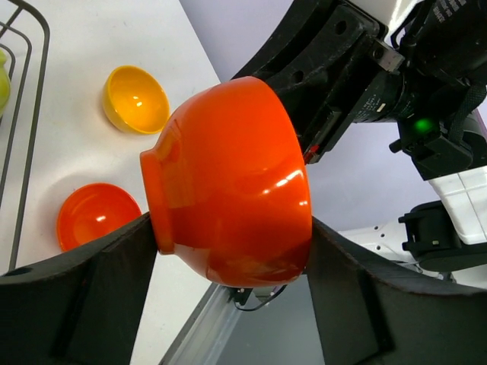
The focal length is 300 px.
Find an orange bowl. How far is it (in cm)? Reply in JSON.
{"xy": [99, 208], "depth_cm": 40.4}
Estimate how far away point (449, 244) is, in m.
0.417
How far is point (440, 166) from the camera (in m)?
0.259
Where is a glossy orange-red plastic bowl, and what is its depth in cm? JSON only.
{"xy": [225, 180], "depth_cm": 11.1}
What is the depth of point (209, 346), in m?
0.532
